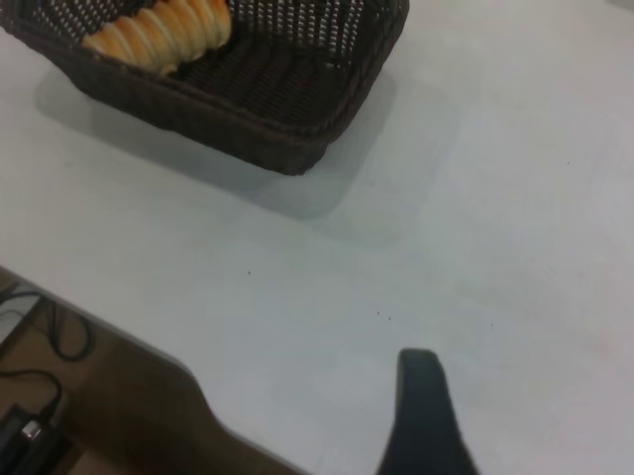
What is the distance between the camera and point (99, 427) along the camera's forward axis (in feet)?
4.245

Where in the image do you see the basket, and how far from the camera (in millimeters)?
[297, 109], 555 millimeters

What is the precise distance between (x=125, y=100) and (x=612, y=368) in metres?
0.438

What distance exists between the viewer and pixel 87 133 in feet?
1.772

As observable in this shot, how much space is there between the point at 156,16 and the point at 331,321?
30.8cm

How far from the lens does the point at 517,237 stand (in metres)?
0.504

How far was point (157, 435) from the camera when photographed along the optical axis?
1.284 m

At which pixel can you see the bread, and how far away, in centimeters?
[158, 31], 52.9 centimeters

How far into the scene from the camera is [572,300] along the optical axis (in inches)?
18.74

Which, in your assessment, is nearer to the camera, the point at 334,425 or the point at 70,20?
the point at 334,425

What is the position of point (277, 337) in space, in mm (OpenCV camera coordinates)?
(-25, 71, 448)

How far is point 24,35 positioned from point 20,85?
11.1cm

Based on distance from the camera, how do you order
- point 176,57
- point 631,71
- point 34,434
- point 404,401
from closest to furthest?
point 404,401 < point 176,57 < point 631,71 < point 34,434

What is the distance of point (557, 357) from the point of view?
17.75 inches

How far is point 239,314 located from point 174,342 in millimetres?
51

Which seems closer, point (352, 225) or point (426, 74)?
point (352, 225)

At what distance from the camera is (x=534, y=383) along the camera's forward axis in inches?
17.31

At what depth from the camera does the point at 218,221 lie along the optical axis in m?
0.499

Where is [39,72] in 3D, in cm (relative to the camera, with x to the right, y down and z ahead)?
(-25.7, -16.1, 57.5)
